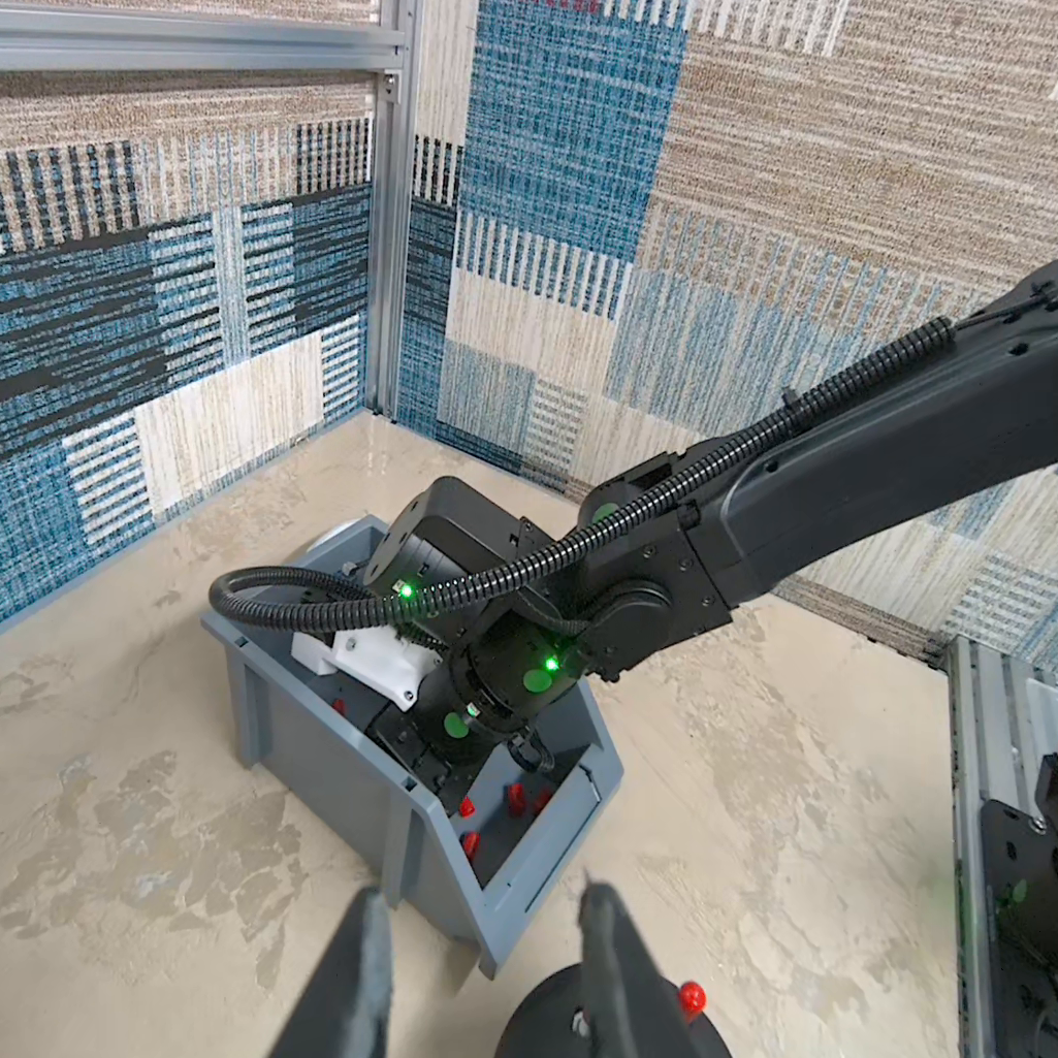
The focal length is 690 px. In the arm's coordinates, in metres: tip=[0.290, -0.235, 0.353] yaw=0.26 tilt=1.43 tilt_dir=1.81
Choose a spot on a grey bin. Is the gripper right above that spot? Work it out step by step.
Grey bin: at (479, 901)
Spot straight below the gripper: below the image
Gap right in the image ≈ 0.024 m
Gap up in the image ≈ 0.148 m
Image right, in the arm's axes = (cos(yaw), sin(yaw)) = (cos(0.26), sin(0.26)) = (0.966, 0.257)
Image up, in the arm's axes = (-sin(yaw), cos(yaw)) = (-0.257, 0.966)
Move = gap right × image right + gap up × image up = 0.024 × (0.966, 0.257) + 0.148 × (-0.257, 0.966) = (-0.015, 0.149) m
New position = tip + move = (0.290, -0.235) + (-0.015, 0.149) = (0.275, -0.086) m
Length of the move = √((-0.015)² + 0.149²) = 0.150 m
Lined up (within 0.02 m)? 0.150 ≥ 0.02, so no
